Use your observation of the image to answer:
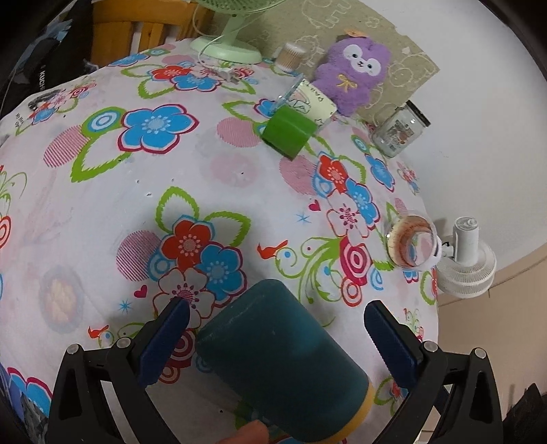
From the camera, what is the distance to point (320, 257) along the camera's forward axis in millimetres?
193

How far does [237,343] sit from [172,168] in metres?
0.151

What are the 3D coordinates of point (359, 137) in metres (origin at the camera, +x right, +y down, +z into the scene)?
(0.179, -0.214, 0.382)

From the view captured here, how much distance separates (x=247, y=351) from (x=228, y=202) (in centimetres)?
12.3

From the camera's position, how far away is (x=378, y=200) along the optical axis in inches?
11.62

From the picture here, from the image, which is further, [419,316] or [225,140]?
[419,316]

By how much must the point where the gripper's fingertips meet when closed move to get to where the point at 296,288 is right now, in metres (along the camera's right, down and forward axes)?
(0.018, 0.006, 0.039)

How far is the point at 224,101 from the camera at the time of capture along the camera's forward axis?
0.761 ft

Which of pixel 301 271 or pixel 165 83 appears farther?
pixel 165 83

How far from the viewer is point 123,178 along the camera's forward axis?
0.136 metres

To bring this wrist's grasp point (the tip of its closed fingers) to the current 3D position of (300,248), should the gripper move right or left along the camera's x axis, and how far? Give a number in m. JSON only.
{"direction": "right", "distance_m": 0.023}

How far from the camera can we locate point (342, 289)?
0.190 meters

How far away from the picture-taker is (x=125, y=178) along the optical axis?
13.7 centimetres

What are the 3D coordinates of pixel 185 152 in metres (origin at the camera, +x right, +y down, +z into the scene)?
(-0.085, -0.081, 0.174)

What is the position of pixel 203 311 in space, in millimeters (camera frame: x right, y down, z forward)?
(-48, 49, 130)

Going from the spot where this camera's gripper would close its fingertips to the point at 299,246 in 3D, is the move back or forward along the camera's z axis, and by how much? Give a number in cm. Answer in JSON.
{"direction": "forward", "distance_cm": 5.8}

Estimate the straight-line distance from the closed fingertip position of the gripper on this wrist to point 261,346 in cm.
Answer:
4.5

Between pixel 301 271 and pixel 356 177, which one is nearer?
pixel 301 271

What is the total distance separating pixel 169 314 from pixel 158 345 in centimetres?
1.9

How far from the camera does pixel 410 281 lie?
255 millimetres

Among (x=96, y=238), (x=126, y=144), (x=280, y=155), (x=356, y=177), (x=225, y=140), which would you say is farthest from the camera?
(x=356, y=177)

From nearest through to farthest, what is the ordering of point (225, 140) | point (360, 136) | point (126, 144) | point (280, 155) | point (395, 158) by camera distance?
1. point (126, 144)
2. point (225, 140)
3. point (280, 155)
4. point (360, 136)
5. point (395, 158)

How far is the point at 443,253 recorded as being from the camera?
56.3 cm

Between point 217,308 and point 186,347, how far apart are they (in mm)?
35

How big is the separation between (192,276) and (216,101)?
0.225m

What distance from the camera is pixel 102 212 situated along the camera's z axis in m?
0.119

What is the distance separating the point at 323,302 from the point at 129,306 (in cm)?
15.3
